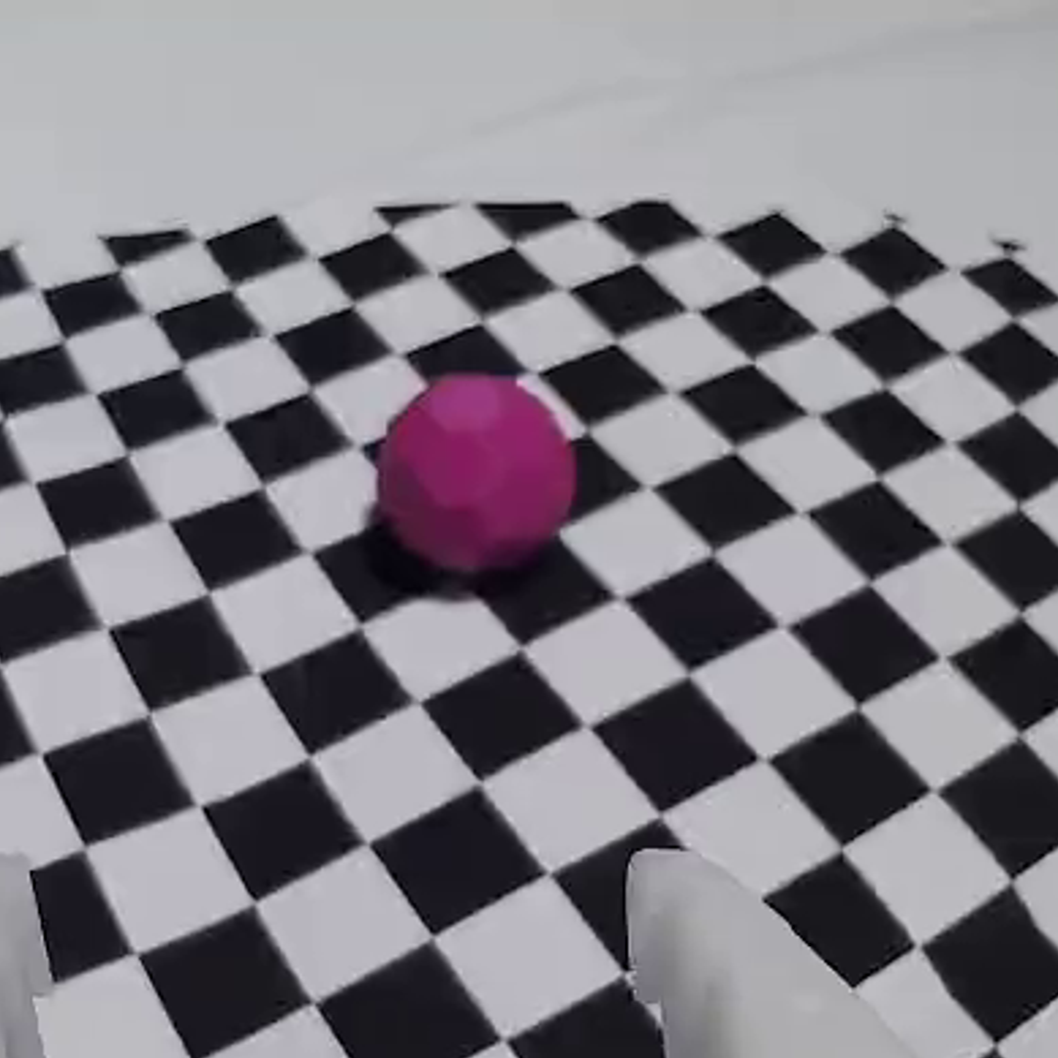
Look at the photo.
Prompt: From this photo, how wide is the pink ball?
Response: 3 centimetres

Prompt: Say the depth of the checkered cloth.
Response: 24 centimetres

